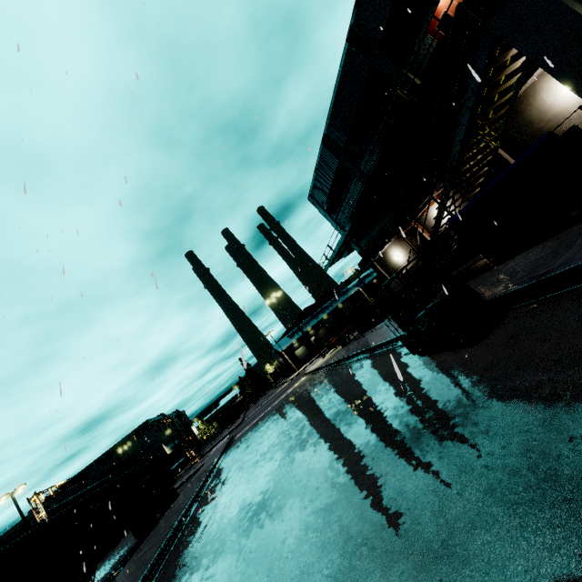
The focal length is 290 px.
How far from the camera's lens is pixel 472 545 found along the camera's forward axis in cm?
251

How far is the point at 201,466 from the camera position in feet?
98.4

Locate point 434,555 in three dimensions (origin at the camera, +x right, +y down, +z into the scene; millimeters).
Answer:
(1324, 2442, 2689)

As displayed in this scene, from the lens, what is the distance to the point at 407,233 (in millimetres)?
24266

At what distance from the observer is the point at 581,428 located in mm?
2705

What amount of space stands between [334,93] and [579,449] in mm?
24721

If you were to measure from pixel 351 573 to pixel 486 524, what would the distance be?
1.64m

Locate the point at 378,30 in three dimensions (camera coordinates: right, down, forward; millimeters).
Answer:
(4990, -14815, 16547)

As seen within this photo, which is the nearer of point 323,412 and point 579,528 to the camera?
point 579,528

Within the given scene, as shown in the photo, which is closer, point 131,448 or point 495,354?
point 495,354

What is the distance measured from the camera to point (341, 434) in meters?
7.50

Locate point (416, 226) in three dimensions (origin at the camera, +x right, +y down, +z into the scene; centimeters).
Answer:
(982, -504, 2286)

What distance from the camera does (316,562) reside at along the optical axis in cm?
383

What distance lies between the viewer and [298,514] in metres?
5.38

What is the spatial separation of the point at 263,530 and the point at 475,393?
16.2ft

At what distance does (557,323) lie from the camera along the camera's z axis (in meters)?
4.55

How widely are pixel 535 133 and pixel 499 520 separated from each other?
694 inches

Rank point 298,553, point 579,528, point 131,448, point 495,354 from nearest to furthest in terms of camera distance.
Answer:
point 579,528
point 298,553
point 495,354
point 131,448

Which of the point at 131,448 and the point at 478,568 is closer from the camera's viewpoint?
the point at 478,568

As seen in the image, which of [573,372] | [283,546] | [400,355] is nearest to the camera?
[573,372]

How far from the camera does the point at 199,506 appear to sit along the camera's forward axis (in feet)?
43.3

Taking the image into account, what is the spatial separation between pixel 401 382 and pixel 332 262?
87.5 ft

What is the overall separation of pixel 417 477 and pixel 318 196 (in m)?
30.6
